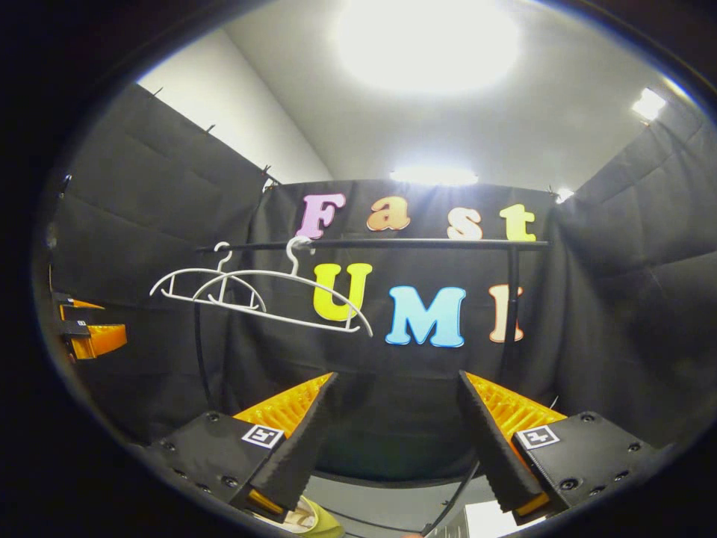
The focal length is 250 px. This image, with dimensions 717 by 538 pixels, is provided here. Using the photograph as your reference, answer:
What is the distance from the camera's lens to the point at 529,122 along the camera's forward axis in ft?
4.693

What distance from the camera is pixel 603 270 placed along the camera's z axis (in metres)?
0.504

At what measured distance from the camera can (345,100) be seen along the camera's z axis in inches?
71.77

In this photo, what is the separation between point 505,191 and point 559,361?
3.465ft

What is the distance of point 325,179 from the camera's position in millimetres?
3138

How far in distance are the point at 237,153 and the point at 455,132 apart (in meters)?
2.087

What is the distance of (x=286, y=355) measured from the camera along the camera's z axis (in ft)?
3.448

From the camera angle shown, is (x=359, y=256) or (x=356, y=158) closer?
(x=359, y=256)

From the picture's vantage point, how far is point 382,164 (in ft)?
9.310

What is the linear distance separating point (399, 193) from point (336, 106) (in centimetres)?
165.4

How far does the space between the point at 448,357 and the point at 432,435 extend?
43.5 centimetres

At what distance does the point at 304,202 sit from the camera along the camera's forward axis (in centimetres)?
138.4

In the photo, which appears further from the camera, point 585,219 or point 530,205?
point 530,205

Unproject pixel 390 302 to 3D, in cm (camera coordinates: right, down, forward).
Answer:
(14.4, 17.3, 104.9)

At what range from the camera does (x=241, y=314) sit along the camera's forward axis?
1.182 m

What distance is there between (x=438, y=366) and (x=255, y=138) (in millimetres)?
2490

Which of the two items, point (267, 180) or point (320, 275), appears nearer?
point (320, 275)

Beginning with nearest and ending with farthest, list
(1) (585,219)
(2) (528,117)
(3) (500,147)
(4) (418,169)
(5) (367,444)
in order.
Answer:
(1) (585,219) → (5) (367,444) → (2) (528,117) → (3) (500,147) → (4) (418,169)

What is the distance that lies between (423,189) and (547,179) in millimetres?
2302

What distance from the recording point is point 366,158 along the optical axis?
276.0 centimetres

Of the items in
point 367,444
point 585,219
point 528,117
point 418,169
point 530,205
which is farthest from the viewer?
point 418,169

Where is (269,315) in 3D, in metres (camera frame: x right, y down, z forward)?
(-0.184, 0.104, 0.454)

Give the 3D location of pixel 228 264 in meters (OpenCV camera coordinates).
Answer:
(-0.738, -0.034, 1.201)
